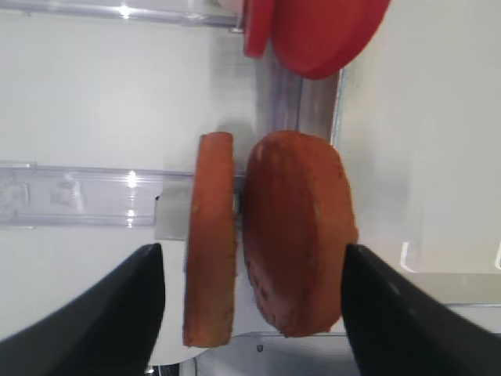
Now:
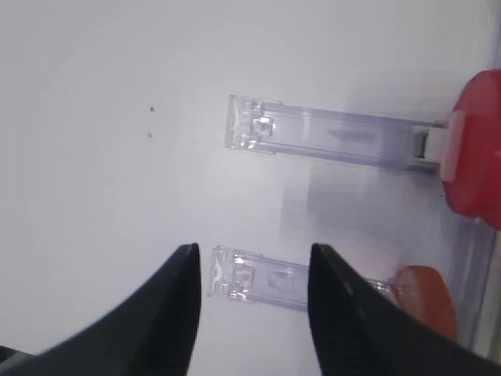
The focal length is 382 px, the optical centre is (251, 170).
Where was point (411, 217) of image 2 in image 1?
[218, 87]
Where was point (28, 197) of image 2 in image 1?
out of view
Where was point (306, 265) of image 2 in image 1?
[100, 166]
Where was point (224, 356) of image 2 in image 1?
[15, 299]
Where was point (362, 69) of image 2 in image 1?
out of view
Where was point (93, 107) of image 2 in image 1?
out of view
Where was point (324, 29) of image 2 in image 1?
out of view
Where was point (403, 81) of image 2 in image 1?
out of view
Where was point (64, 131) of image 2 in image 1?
out of view
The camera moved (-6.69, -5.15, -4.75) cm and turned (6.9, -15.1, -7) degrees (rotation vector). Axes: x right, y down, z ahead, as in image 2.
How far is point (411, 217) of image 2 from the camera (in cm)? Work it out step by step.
In image 1: (218, 87)
Lens distortion: small
Corrected for the turn = (218, 87) rotated by (-6.9, 15.1, 7) degrees = (327, 136)
Parallax in x = 327 - 411 = -84 px
Pixels from centre = 327 - 251 = 76 px
Depth = (focal length * move right - pixels from centre * move ahead) / parallax = (382 * (-6.69) - 76 * (-4.75)) / (-84) = (-2555.58 - (-361)) / (-84) = -2194.58 / (-84) = 26.1 cm
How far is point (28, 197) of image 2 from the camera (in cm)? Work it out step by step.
In image 1: out of view, so can't triangulate
Estimated depth ~ 32.2 cm
